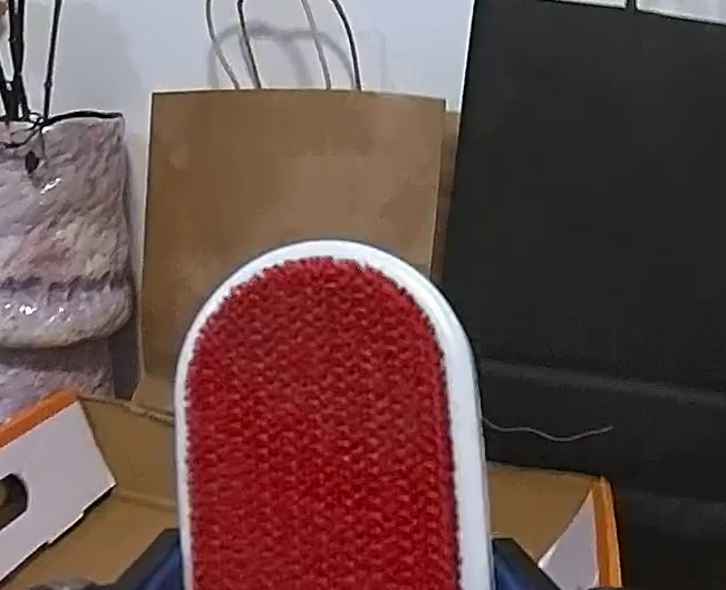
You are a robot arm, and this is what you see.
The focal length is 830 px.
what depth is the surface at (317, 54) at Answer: 55.0 centimetres
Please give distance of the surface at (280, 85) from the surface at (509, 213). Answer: 20.9 centimetres
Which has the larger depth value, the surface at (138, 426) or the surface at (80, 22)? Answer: The surface at (80, 22)
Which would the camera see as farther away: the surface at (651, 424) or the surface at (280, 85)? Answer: The surface at (280, 85)
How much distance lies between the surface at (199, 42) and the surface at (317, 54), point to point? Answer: 8.8 centimetres
